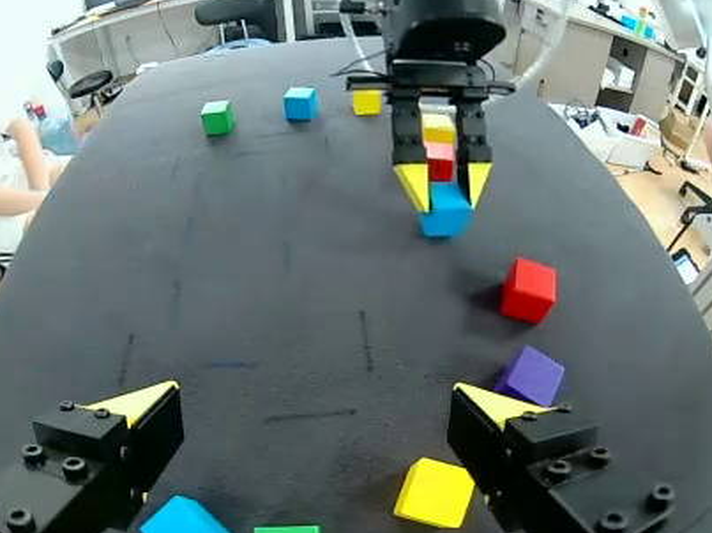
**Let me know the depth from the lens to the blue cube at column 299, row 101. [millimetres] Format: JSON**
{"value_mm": 390}

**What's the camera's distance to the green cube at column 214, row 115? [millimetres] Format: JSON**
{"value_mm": 374}

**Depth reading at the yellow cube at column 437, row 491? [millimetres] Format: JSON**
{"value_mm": 150}

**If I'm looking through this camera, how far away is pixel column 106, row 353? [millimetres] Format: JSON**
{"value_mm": 215}

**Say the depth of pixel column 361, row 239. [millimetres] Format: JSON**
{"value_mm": 291}

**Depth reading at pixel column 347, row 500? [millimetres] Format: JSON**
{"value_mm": 172}

